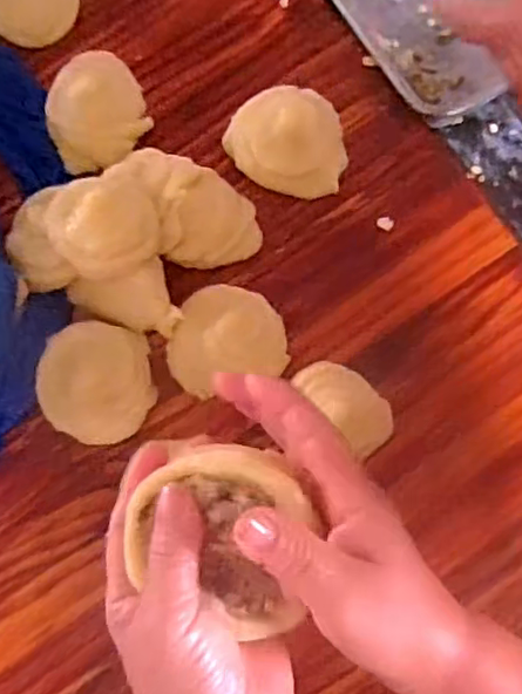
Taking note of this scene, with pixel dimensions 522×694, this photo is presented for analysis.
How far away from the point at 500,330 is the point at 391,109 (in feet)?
0.65

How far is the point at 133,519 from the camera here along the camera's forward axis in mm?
314

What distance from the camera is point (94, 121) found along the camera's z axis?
0.57 m

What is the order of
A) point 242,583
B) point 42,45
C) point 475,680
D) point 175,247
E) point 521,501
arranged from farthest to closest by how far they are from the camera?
point 42,45 → point 175,247 → point 521,501 → point 242,583 → point 475,680

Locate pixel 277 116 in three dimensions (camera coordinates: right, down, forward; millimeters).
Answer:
(14, -172, 556)

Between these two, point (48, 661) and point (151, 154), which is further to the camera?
point (151, 154)

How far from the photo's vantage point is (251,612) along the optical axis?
1.001ft

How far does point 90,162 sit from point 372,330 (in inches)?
10.10

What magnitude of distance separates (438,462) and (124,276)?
0.860ft

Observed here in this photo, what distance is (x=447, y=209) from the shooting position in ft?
1.82

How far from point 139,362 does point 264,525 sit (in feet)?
0.95

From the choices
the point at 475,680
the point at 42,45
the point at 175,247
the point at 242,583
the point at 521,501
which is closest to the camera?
the point at 475,680

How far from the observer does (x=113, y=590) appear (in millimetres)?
315

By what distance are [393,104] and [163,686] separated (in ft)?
1.54

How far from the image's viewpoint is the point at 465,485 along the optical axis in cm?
49.3

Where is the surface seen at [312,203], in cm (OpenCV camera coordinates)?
(4.1, -11.1, 56.7)

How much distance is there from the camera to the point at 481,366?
1.690 feet

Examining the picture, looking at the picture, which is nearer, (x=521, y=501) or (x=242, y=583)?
(x=242, y=583)

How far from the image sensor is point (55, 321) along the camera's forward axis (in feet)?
1.78

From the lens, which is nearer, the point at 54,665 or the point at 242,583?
the point at 242,583

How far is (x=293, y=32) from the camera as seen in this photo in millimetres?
607

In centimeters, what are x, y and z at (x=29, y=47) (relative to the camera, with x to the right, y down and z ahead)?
(-18.7, -24.1, 61.9)

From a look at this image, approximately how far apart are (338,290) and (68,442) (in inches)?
9.23
